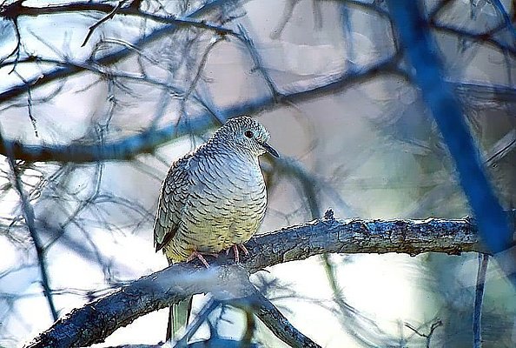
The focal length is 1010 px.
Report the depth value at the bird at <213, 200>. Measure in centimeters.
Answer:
About 76.0 centimeters.
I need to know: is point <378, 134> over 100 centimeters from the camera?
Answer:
No.
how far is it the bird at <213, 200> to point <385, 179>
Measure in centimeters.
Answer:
About 13.0 centimeters.
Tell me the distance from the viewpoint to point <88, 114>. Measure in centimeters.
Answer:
About 84.0 centimeters.
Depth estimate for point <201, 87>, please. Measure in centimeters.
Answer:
About 82.5 centimeters.
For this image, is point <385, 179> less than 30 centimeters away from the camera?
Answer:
No.
